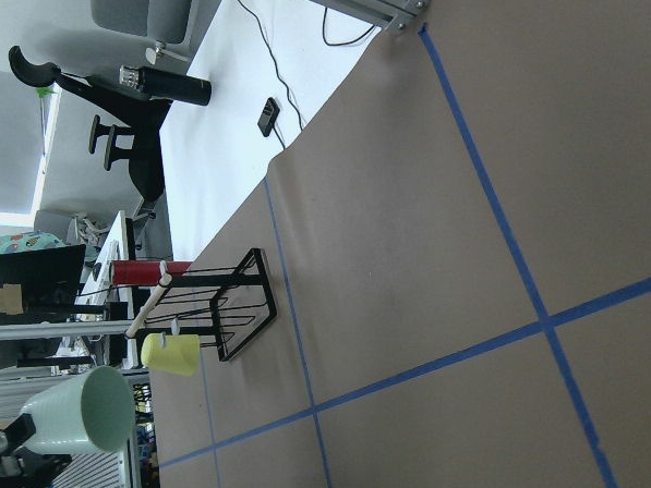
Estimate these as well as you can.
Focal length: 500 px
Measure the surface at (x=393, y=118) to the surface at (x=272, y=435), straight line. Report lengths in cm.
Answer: Around 54.3 cm.
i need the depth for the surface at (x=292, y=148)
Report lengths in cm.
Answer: Looks like 79.8 cm.
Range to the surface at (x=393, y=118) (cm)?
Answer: Approximately 60.7 cm.
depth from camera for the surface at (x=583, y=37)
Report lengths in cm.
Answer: Its depth is about 41.5 cm.
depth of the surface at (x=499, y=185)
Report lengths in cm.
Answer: About 47.9 cm.
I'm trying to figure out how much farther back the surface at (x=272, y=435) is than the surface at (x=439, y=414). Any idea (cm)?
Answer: Depth difference is 29.5 cm.
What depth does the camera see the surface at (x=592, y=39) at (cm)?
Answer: About 40.9 cm.
